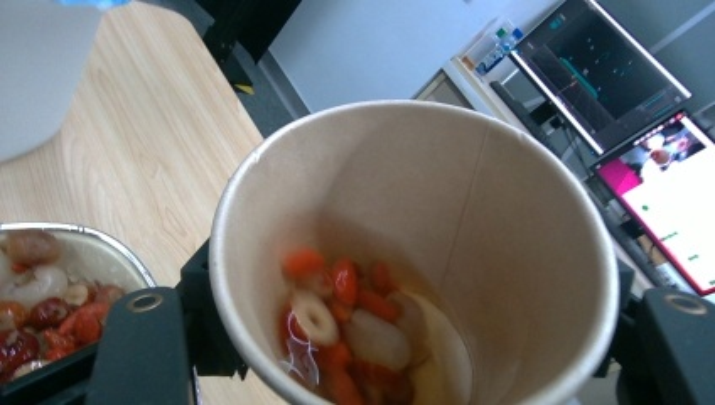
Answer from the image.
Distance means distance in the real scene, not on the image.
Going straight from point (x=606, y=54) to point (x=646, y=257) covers 0.83 meters.
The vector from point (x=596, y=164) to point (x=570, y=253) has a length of 1.72 meters.
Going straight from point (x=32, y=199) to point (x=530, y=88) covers 2.06 meters.
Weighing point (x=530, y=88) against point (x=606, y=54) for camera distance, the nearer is point (x=606, y=54).
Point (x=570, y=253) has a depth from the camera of 0.08 meters.
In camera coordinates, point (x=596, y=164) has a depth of 1.50 meters.
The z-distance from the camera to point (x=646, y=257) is 1.46 meters.
